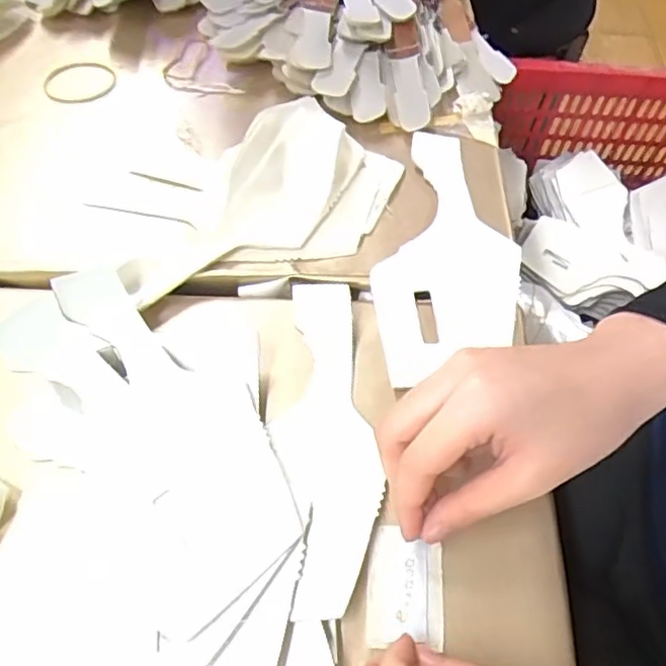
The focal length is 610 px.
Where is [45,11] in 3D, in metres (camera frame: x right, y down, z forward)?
(-0.225, -0.251, 0.476)

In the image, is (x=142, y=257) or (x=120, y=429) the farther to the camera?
(x=142, y=257)

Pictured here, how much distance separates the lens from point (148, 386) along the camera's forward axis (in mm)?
317

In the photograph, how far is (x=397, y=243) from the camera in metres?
0.385

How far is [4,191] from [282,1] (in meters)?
0.241

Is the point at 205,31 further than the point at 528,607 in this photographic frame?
Yes

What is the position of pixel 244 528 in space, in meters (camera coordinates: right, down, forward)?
(-0.041, 0.091, 0.284)

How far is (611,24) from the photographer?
1597 millimetres

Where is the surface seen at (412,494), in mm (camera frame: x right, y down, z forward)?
(36, 72, 273)

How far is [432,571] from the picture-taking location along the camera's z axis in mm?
297

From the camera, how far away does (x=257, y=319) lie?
0.361 m

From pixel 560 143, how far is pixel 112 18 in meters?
0.593

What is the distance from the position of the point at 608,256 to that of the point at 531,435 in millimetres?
562

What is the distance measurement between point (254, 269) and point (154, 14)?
25.7cm

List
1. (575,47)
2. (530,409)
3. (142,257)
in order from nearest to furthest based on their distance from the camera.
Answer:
(530,409), (142,257), (575,47)

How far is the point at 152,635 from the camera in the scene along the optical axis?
25.9cm

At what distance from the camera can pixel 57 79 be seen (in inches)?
17.55

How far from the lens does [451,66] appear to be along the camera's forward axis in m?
0.450

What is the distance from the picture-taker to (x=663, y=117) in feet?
2.558

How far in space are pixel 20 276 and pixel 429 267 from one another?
249 millimetres

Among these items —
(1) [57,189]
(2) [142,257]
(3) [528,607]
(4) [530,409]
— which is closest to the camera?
(4) [530,409]

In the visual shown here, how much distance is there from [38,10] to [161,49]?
103 millimetres

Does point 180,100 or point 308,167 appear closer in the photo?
point 308,167
